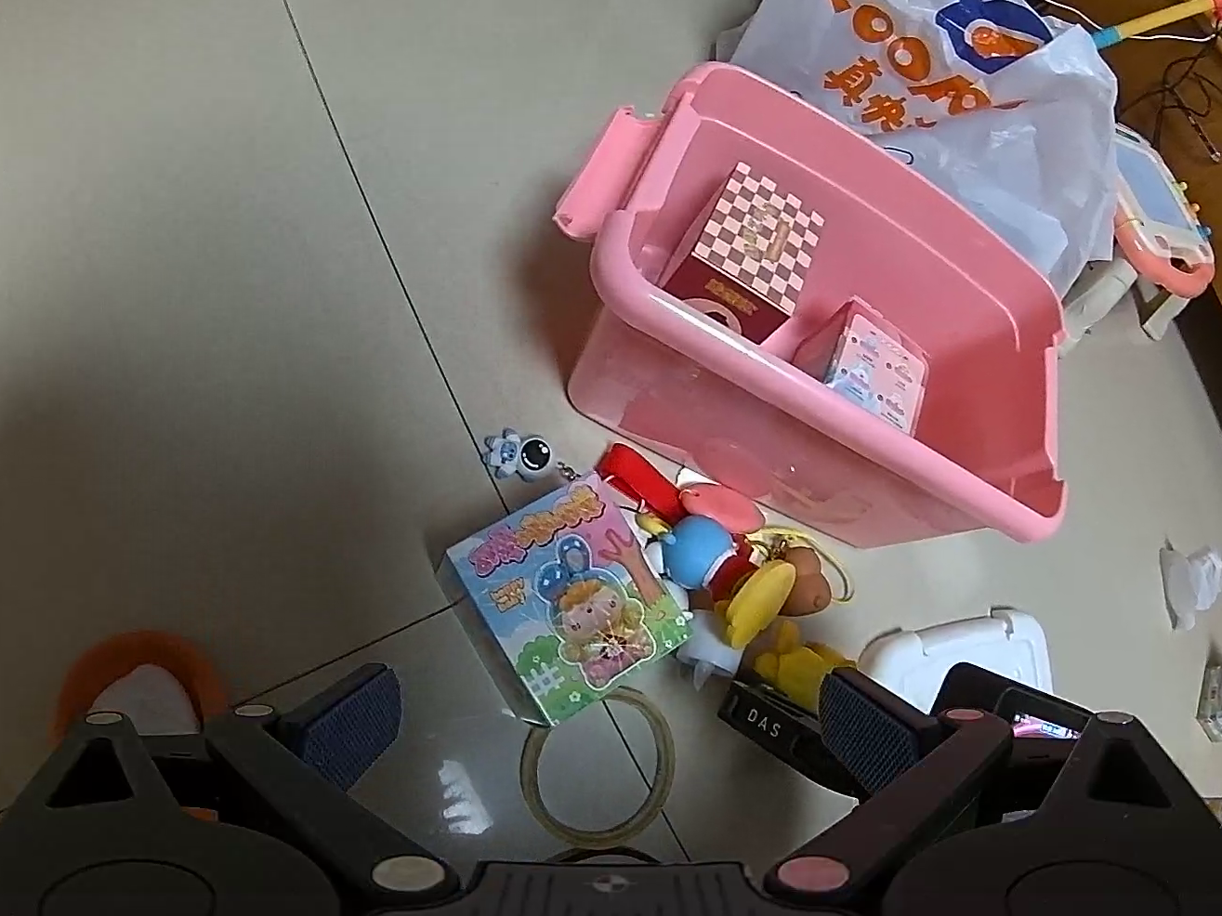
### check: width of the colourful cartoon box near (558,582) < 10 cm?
yes

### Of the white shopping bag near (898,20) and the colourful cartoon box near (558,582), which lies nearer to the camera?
the colourful cartoon box

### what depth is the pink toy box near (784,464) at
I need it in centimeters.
35.7 cm

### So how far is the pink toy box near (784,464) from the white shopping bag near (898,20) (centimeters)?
35.1 cm

